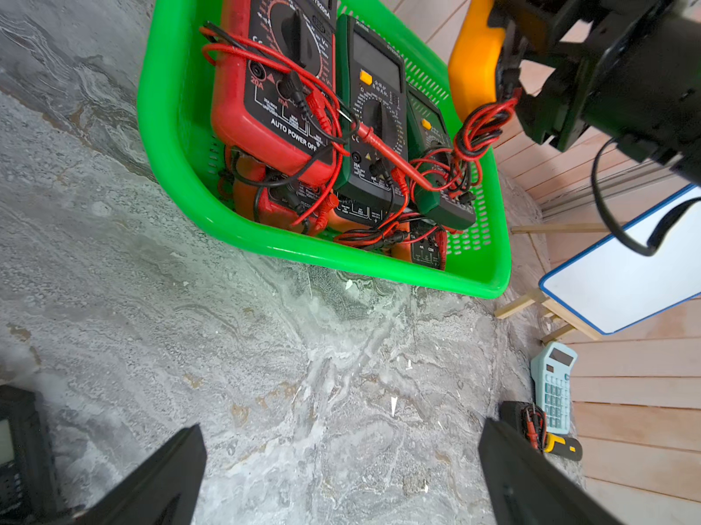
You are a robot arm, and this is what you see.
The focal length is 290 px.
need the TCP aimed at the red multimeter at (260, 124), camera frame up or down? Up
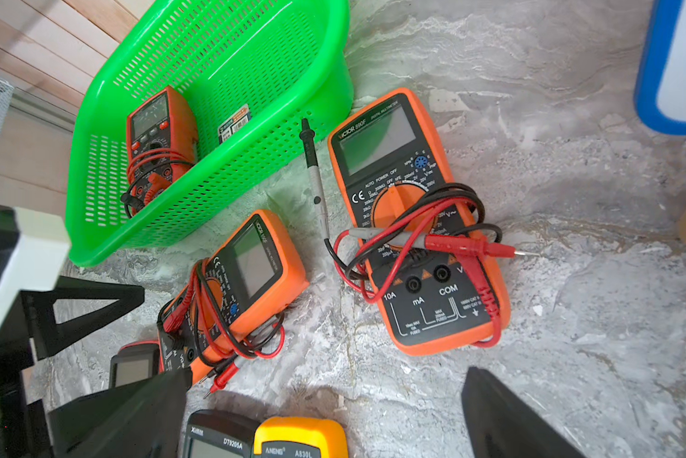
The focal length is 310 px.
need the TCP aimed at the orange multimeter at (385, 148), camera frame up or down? Up
